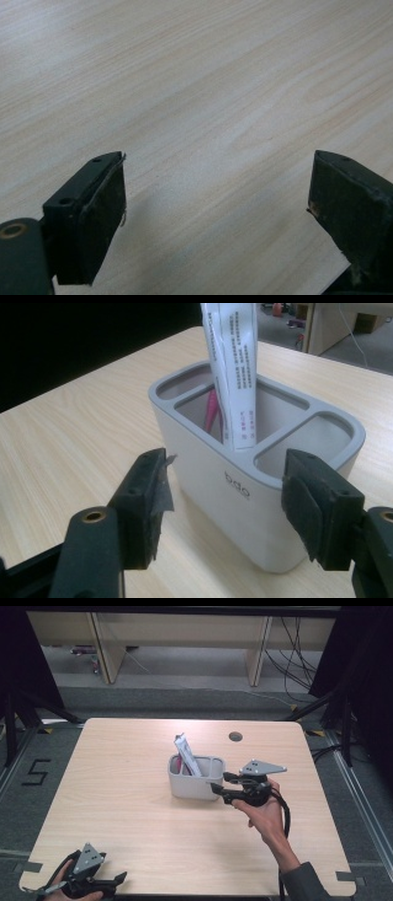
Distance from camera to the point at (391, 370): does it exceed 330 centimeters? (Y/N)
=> N.
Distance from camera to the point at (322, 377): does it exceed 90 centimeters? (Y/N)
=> N.
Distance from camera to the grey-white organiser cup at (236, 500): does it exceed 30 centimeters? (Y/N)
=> N.
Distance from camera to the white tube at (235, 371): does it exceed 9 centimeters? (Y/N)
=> Y.
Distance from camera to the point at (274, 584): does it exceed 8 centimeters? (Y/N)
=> Y.
